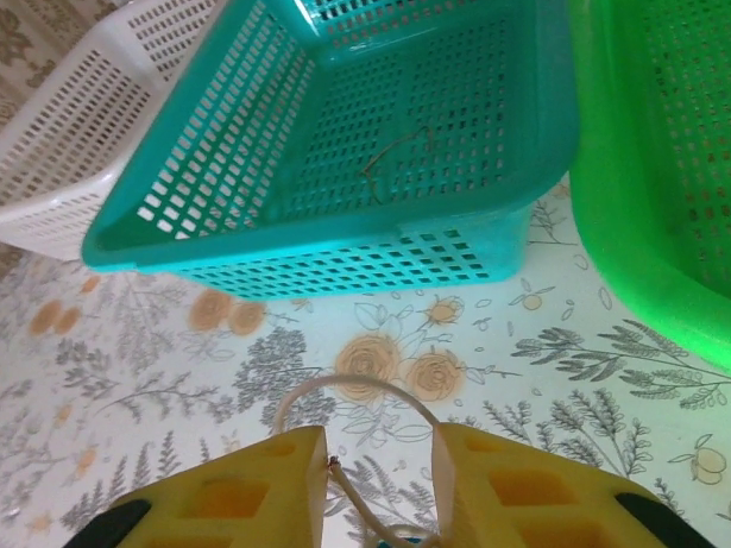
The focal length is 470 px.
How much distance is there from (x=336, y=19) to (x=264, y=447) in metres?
0.454

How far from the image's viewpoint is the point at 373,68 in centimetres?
43.4

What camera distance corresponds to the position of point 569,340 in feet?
0.732

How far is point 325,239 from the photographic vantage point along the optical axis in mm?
178

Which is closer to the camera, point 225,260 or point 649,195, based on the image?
point 225,260

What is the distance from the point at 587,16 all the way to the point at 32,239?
0.451 meters

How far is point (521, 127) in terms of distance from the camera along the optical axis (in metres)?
0.308

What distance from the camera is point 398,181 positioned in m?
0.335

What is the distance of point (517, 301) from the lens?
24.6 centimetres

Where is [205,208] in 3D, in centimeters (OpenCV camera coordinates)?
(-11.2, -4.6, 32.5)

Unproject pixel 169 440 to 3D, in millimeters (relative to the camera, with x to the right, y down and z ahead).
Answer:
(-125, 106, 297)

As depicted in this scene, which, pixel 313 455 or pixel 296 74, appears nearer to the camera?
pixel 313 455

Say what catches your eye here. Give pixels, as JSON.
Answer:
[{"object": "cream cable", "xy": [347, 378]}]

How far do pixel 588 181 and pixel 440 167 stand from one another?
0.179 meters

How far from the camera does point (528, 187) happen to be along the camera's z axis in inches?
5.89

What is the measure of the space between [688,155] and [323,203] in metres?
0.235

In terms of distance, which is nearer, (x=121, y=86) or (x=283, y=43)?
(x=283, y=43)

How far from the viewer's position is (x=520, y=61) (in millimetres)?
348
